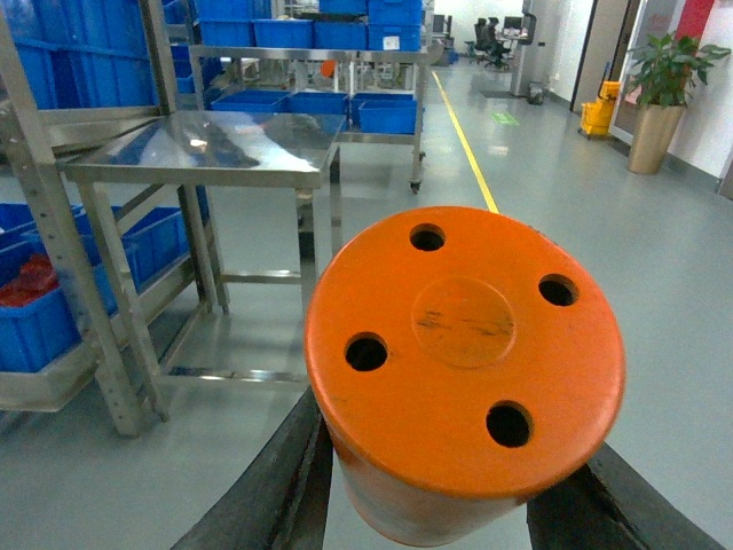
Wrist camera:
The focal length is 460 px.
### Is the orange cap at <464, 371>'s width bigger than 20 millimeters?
yes

